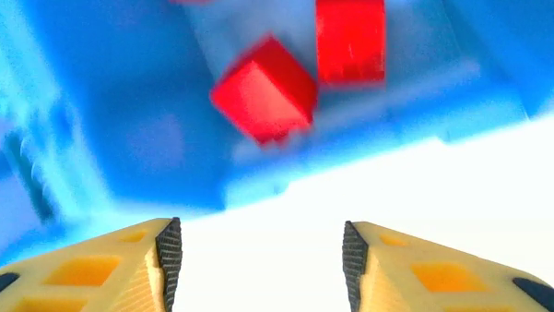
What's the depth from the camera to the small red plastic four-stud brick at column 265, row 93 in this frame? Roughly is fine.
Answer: 167mm
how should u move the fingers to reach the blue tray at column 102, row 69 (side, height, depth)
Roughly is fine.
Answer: 56mm left, 27mm up, 51mm forward
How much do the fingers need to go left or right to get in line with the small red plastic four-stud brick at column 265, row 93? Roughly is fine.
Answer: 2mm right
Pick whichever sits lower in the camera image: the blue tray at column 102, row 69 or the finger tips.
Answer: the finger tips
